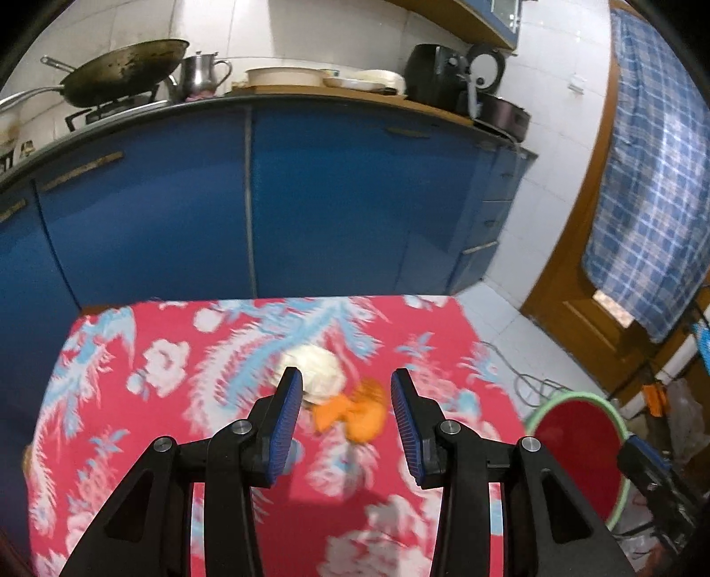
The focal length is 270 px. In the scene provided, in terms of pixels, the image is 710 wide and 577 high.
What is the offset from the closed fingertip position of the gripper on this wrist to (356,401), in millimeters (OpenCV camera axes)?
(7, 51, 100)

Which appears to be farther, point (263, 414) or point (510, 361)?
point (510, 361)

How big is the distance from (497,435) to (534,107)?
1404 millimetres

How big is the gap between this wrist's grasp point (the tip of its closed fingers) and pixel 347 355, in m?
0.159

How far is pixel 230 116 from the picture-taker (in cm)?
32.7

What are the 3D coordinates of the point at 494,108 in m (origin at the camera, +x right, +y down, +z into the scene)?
(0.571, -0.768, 0.758)

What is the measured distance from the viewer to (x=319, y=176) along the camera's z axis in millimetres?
498

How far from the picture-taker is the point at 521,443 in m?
0.065

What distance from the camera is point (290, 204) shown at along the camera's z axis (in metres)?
0.504

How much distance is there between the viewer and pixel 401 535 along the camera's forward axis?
15.7 cm

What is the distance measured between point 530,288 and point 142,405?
155.2 centimetres

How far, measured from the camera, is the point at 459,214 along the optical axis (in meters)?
0.881

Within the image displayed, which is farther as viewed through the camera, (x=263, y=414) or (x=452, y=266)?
(x=452, y=266)

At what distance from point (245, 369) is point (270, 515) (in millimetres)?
145

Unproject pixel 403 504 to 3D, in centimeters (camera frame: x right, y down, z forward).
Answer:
(4.5, 16.5, 17.8)

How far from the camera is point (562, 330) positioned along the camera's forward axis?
109.8cm

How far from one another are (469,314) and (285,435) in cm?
129.3

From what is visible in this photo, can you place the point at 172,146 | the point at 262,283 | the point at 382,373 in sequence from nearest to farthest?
the point at 382,373, the point at 172,146, the point at 262,283

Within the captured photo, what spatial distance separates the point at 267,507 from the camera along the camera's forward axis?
16.5 centimetres

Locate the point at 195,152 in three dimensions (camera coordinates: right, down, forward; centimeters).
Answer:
(-24.0, -23.7, 33.1)

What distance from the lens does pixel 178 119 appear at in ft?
0.912

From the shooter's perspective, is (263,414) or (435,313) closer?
(263,414)

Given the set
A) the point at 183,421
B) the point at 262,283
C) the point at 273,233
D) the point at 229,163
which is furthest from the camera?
the point at 262,283

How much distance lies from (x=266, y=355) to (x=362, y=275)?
54.1 centimetres

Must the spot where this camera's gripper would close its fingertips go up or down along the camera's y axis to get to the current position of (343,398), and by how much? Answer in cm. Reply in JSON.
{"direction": "down", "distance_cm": 5.0}

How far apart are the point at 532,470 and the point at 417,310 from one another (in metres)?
0.305

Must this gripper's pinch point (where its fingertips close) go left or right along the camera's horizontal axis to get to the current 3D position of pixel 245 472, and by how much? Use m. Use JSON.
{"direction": "left", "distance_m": 0.027}
